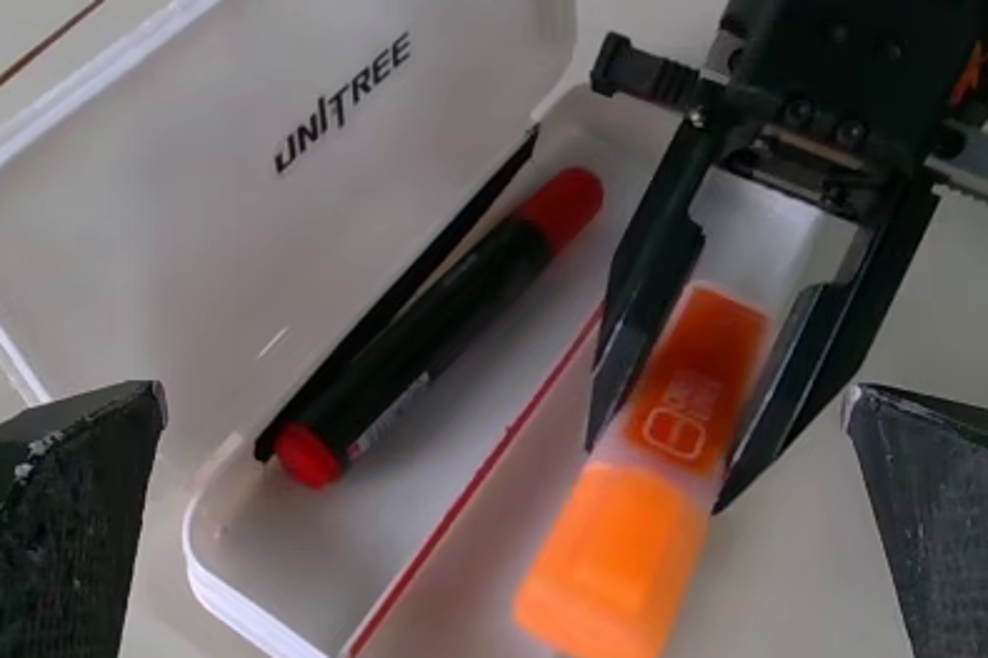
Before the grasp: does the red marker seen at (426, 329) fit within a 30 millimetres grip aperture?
yes
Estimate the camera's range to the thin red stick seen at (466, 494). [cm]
The camera is 23.3 centimetres from the thin red stick seen at (466, 494).
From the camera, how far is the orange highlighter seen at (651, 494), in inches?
Its depth is about 7.3 inches.
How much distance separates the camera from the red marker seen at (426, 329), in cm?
Approximately 24.9 centimetres.
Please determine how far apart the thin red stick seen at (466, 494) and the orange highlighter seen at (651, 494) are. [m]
My estimate is 0.058 metres.
